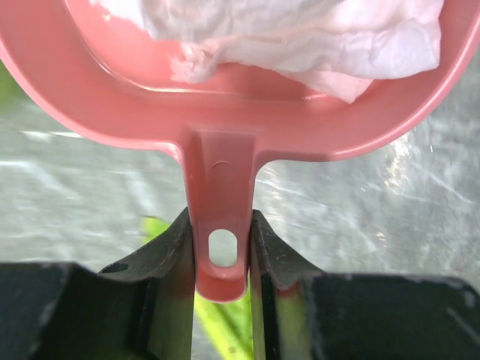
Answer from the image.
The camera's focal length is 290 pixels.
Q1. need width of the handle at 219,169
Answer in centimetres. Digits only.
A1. 2.5

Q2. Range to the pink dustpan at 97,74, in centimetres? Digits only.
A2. 11.6

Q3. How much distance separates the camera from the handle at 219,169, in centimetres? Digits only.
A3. 11.3

